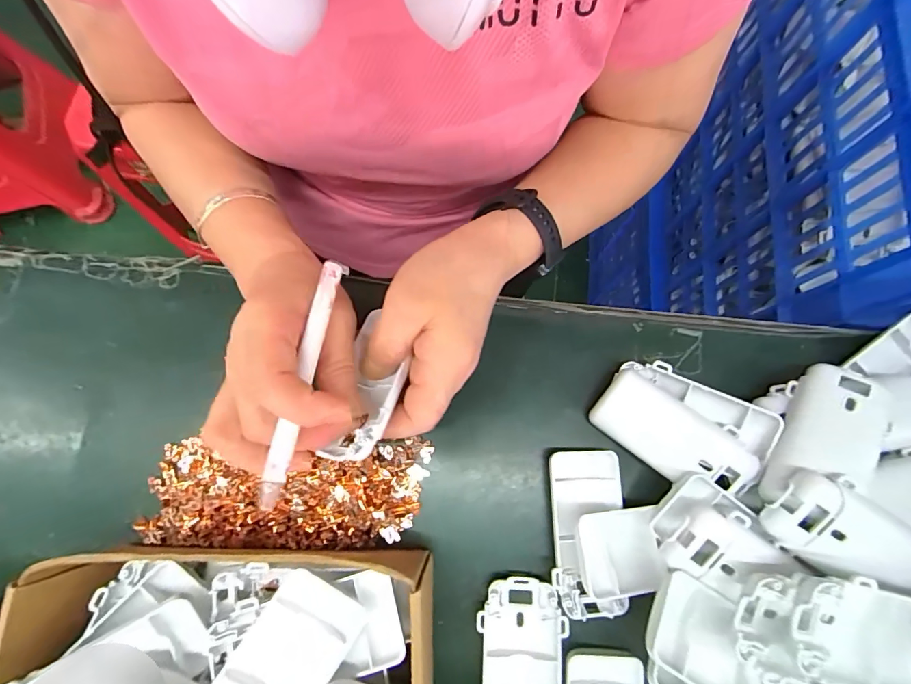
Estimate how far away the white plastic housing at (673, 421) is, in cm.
27.0
